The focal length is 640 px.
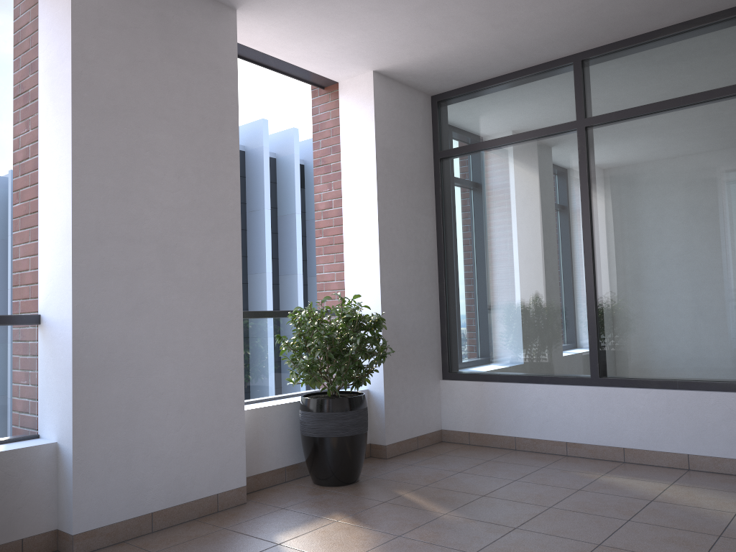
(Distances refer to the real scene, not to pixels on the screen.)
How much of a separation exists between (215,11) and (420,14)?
1.24m

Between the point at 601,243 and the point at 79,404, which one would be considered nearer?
the point at 79,404

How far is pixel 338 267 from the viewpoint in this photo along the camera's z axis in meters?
4.99

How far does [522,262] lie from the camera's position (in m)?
4.89

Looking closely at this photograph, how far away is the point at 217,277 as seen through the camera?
359cm

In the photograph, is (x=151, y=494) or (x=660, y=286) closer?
(x=151, y=494)

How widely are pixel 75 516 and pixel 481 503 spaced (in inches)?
80.3

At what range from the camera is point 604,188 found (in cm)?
451

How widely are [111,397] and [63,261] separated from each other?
68 centimetres

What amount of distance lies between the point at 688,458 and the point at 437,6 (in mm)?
3237

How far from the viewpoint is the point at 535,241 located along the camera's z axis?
4.82 meters

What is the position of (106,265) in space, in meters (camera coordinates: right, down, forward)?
(-1.27, -0.05, 3.08)

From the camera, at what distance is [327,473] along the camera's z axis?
3908 millimetres

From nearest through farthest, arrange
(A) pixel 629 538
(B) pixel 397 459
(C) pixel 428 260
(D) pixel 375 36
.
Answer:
(A) pixel 629 538, (D) pixel 375 36, (B) pixel 397 459, (C) pixel 428 260

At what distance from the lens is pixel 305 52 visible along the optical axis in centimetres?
446

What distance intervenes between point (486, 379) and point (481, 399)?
0.17 meters

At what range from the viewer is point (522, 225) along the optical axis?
16.1ft

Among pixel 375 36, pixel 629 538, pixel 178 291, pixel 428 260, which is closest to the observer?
pixel 629 538

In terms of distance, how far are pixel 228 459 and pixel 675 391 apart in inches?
112

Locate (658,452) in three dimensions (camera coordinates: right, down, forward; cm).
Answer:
(190, 115, 417)

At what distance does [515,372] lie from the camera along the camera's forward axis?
193 inches

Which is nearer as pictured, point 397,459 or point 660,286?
point 660,286

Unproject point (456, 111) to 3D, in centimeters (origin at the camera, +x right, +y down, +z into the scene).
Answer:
(74, -137, 530)
